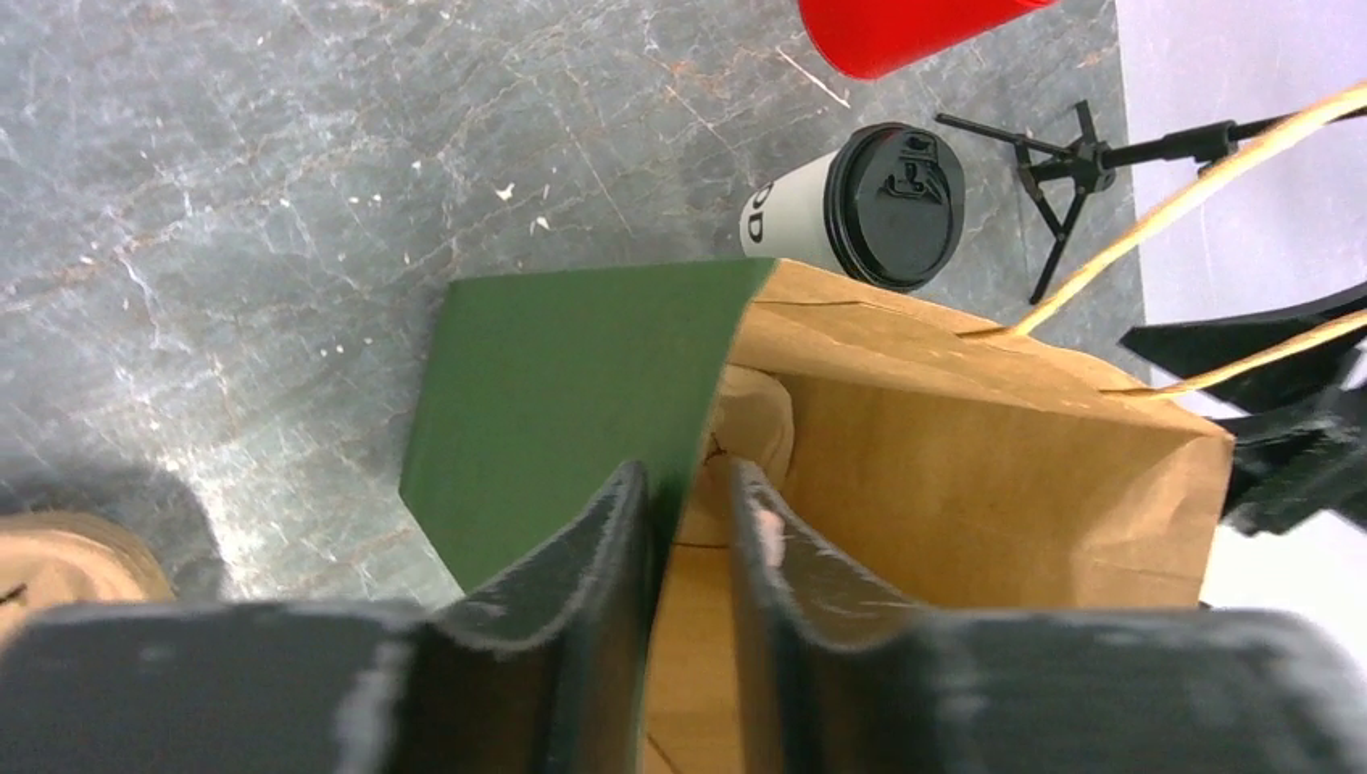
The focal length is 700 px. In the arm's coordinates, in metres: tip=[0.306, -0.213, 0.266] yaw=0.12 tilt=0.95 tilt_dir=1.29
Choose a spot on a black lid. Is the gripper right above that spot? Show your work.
Black lid: at (895, 184)
Spot straight below the gripper: (457, 409)
Gap right in the picture ≈ 0.197 m
Gap up in the picture ≈ 0.115 m
Picture right, in the arm's axes = (cos(yaw), sin(yaw)) = (cos(0.12), sin(0.12)) = (0.993, 0.120)
Picture up, in the arm's axes = (-sin(yaw), cos(yaw)) = (-0.120, 0.993)
Move = gap right × picture right + gap up × picture up = 0.197 × (0.993, 0.120) + 0.115 × (-0.120, 0.993) = (0.182, 0.138) m
Target = tip + move = (0.306, -0.213) + (0.182, 0.138) = (0.488, -0.075) m
Length of the move = √(0.182² + 0.138²) = 0.228 m
Lined up (within 0.02 m)? 0.228 ≥ 0.02, so no
